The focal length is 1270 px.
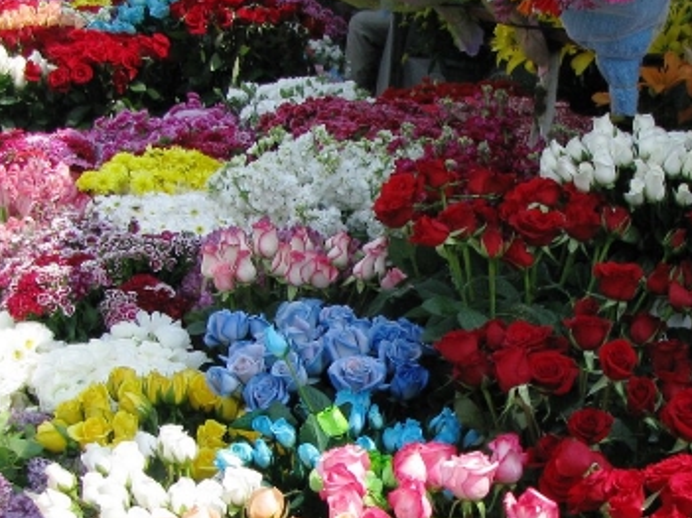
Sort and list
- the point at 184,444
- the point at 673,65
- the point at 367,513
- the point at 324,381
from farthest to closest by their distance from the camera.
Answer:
1. the point at 673,65
2. the point at 324,381
3. the point at 184,444
4. the point at 367,513

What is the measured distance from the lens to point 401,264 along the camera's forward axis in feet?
8.94

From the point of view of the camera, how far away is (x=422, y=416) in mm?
2395

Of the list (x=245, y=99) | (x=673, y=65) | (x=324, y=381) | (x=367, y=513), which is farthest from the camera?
(x=245, y=99)

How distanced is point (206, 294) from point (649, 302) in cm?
117

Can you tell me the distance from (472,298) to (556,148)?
382 millimetres

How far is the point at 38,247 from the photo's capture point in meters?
3.46

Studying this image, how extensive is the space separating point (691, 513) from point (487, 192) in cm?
112

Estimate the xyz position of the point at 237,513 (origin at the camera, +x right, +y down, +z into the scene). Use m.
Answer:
(-0.16, 0.39, 1.97)

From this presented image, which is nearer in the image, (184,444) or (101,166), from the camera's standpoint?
(184,444)

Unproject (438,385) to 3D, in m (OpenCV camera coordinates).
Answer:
(0.18, 0.24, 2.43)

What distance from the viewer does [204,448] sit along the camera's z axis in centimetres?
223

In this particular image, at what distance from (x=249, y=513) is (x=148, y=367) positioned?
0.97 m

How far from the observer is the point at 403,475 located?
179 cm

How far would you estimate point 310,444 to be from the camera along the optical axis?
7.01 ft

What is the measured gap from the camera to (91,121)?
5512mm

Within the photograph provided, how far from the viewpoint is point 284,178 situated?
341 cm

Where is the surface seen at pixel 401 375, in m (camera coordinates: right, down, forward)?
(0.10, 0.21, 2.33)

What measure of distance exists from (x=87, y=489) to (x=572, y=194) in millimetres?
1068

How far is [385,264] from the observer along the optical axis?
9.00 ft

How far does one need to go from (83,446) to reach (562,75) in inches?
98.0

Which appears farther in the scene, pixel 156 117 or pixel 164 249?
pixel 156 117

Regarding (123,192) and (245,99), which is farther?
(245,99)
